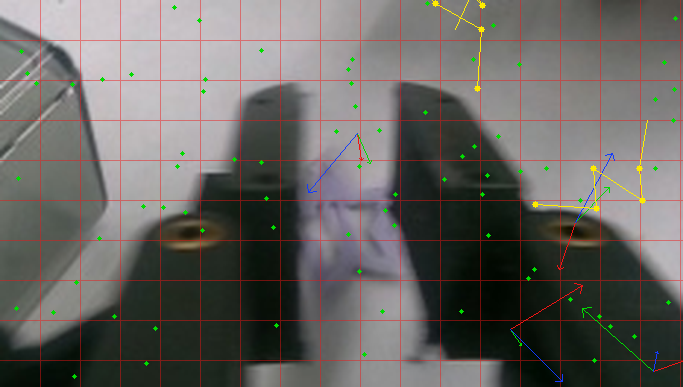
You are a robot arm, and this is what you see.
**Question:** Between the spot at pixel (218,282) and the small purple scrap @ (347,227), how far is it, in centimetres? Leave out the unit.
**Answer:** 7.0

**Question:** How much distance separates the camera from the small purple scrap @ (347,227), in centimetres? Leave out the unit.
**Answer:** 13.2

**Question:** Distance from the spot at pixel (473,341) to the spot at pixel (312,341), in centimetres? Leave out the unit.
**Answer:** 4.9

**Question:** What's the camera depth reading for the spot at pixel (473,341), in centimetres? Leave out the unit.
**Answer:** 7.4

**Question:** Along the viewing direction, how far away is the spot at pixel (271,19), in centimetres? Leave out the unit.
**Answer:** 16.2

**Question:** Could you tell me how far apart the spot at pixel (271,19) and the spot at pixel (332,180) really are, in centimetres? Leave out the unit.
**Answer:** 5.1

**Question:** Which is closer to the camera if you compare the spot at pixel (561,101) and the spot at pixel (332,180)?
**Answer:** spot at pixel (332,180)

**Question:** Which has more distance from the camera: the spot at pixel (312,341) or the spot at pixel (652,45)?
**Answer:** spot at pixel (652,45)

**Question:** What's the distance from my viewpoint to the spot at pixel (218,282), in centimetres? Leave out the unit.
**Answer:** 6.3

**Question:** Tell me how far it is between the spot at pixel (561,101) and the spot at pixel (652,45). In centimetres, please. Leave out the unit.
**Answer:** 3.9

